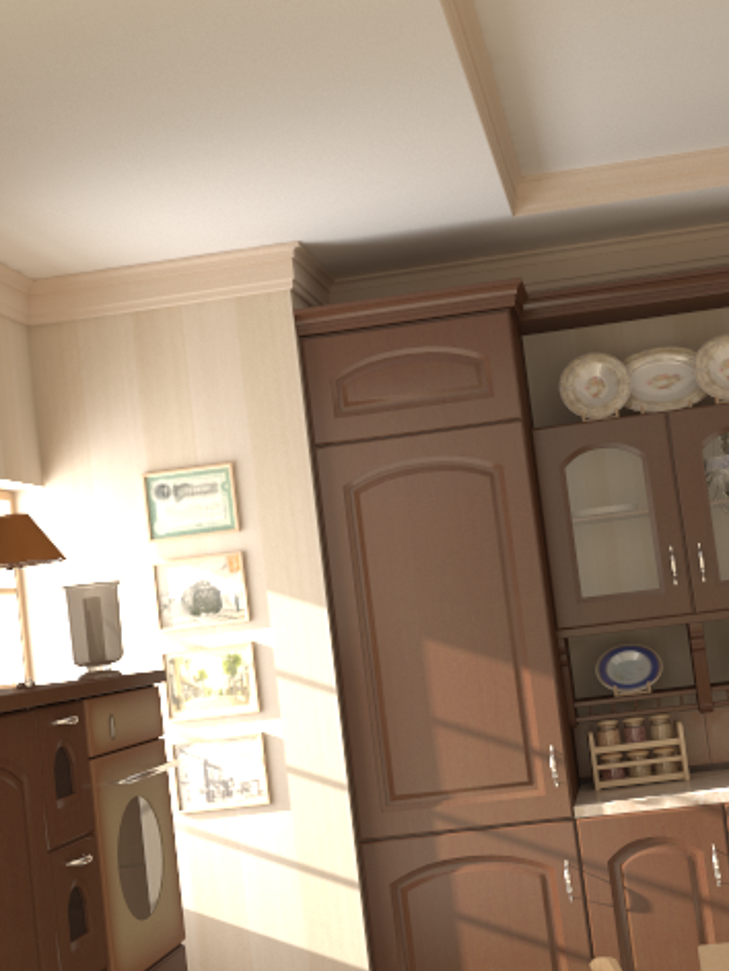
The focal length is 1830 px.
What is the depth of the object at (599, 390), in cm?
553.1
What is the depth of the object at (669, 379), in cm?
556.2
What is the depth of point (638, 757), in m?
5.357
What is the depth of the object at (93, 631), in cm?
429.5
